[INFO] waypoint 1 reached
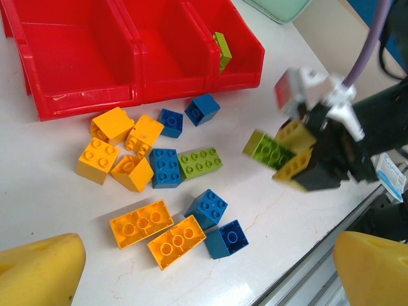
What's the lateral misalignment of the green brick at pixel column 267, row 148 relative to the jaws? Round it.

Just about 0.07 meters right.

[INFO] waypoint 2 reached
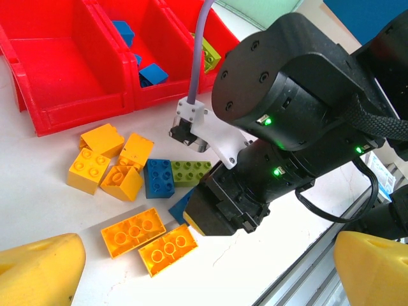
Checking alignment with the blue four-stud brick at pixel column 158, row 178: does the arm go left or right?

Hmm, left.

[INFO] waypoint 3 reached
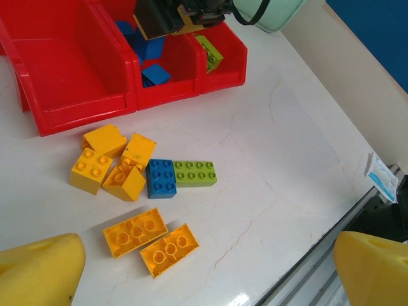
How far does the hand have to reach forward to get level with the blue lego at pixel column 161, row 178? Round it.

That'd be 0.20 meters.

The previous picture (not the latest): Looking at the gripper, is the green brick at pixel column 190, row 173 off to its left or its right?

Confirmed: left.

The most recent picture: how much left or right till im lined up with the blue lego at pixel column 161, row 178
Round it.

Looks like 0.06 meters left.

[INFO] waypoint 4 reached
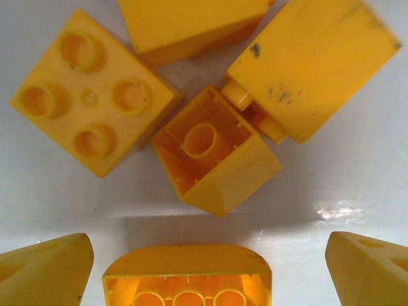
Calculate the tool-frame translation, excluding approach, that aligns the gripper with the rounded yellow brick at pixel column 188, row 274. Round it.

Correction is 0.01 meters left and 0.01 meters down.

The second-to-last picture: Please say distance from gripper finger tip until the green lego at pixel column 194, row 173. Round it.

0.25 meters away.

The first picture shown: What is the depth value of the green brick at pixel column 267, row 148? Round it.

Roughly 0.29 meters.

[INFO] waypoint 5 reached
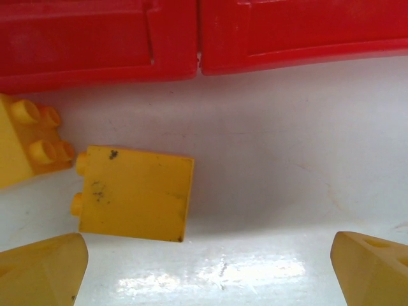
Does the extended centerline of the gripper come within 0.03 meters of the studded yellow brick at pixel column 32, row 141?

Nope

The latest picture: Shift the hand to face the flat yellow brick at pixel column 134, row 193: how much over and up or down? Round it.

0.03 meters left and 0.02 meters up, roughly.

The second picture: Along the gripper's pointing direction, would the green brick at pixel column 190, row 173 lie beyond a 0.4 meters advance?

Nope

